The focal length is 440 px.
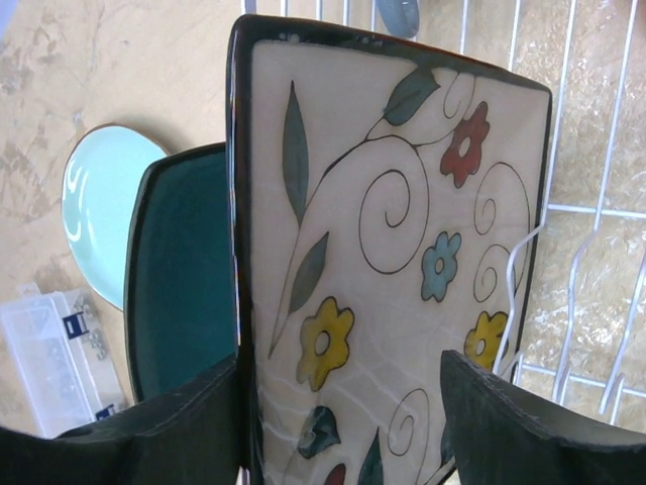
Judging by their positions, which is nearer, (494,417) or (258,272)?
(494,417)

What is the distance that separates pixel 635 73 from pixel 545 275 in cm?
13.3

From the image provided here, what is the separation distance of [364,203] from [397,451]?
10.4 centimetres

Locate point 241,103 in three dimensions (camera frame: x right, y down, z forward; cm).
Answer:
(-1.9, -3.3, 10.6)

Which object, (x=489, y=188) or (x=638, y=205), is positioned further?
(x=638, y=205)

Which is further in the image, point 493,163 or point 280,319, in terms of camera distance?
point 493,163

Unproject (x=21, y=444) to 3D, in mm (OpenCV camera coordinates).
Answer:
(-29, 19, 44)

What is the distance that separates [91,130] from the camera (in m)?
0.45

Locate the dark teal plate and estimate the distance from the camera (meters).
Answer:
(182, 274), 0.206 meters

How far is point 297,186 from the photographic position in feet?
0.39

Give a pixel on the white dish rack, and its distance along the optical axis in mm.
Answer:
(625, 212), 257 mm

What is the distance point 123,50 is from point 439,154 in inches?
15.37

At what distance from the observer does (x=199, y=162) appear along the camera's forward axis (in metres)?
0.20

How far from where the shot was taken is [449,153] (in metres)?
0.17

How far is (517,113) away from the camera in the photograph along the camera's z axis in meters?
0.21

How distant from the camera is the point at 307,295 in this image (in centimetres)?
12.8

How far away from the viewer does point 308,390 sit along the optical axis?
0.439 feet

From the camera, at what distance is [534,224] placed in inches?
9.92

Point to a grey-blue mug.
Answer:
(403,15)

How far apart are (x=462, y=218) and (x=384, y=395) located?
0.08 metres

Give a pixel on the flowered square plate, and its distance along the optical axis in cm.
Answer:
[393, 232], 15.3 cm
